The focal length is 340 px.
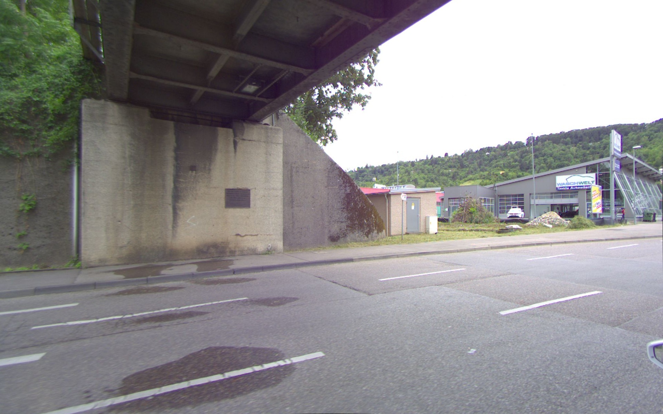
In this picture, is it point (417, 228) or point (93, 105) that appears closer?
point (93, 105)

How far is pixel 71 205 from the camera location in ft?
30.9

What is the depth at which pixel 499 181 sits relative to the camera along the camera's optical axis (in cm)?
6229

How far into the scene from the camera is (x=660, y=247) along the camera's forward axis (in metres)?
13.3

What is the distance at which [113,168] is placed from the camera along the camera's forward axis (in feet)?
30.9

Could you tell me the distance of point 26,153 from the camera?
904 centimetres

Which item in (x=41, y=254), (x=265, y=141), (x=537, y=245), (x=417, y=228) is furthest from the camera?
(x=417, y=228)

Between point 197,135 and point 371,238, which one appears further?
point 371,238

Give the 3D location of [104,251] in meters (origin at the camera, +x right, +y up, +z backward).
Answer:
(-6.28, -1.11, -9.32)

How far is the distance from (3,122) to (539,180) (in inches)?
2568

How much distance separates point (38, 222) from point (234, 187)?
518 centimetres

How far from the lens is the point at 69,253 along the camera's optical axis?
9.26 metres

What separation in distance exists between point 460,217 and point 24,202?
3200 cm

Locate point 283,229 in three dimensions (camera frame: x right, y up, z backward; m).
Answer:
(-1.91, -0.73, -12.83)

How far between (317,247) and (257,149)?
3901 millimetres

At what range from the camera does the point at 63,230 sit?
928 centimetres

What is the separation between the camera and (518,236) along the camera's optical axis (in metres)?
16.7

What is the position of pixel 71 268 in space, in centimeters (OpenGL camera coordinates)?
(-622, -136, -807)

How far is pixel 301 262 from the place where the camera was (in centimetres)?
987

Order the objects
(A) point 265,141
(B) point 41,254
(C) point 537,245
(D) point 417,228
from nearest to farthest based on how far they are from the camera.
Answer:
(B) point 41,254
(A) point 265,141
(C) point 537,245
(D) point 417,228

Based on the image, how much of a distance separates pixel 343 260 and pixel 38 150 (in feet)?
29.1

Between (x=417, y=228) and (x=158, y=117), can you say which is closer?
(x=158, y=117)

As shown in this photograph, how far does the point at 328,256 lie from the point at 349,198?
4.88 meters
